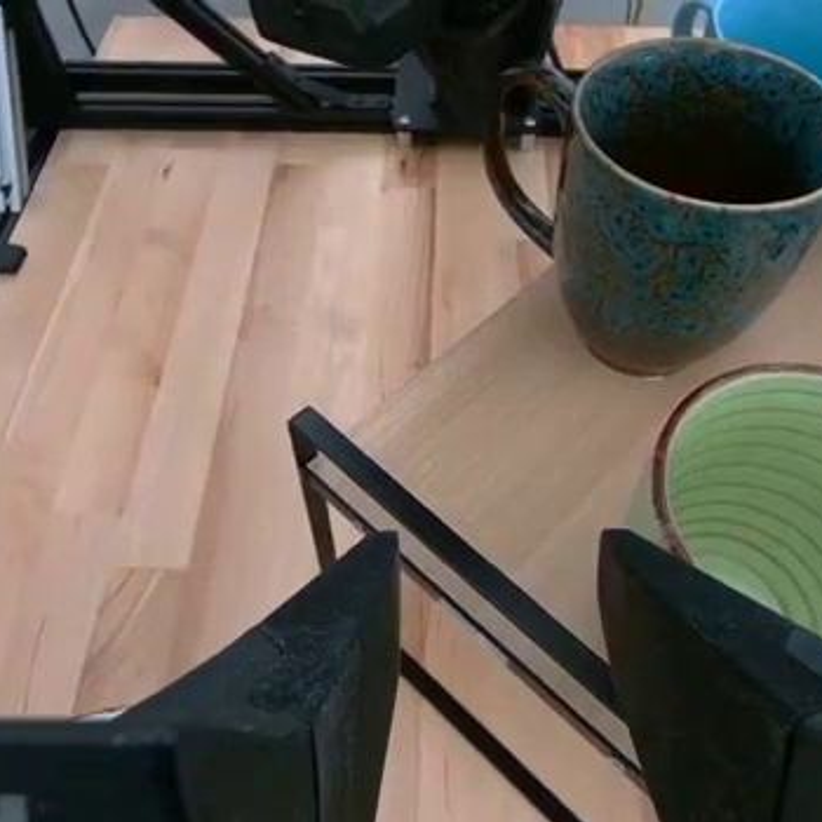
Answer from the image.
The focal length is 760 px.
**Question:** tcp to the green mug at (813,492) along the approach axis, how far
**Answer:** ~4.4 inches

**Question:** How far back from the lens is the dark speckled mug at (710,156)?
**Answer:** ~12.1 inches

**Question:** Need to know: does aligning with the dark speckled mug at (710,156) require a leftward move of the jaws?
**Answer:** nope

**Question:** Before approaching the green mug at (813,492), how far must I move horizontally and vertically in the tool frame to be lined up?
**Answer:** 4.1 inches right, 1.7 inches down

